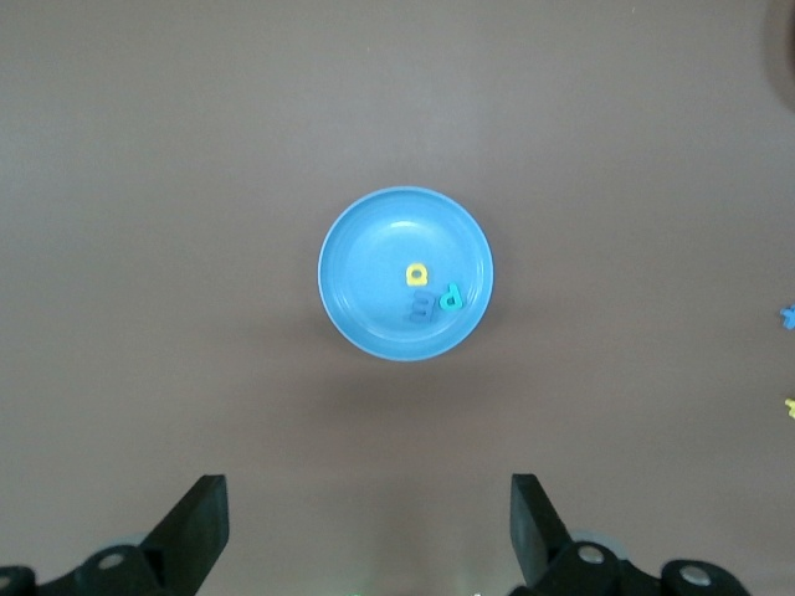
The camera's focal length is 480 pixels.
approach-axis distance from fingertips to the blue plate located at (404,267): 404 millimetres
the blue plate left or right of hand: Right
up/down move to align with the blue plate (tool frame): Up 69 millimetres
